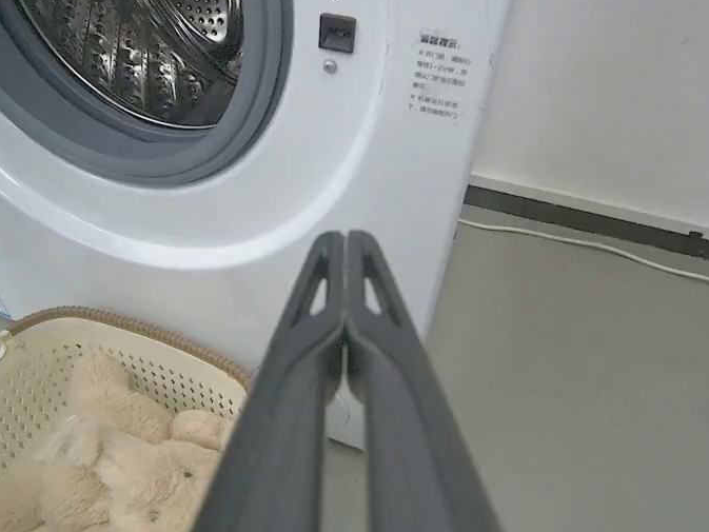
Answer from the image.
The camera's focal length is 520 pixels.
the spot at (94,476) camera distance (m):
0.476
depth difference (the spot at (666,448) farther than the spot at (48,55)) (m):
0.183
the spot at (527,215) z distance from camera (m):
0.945
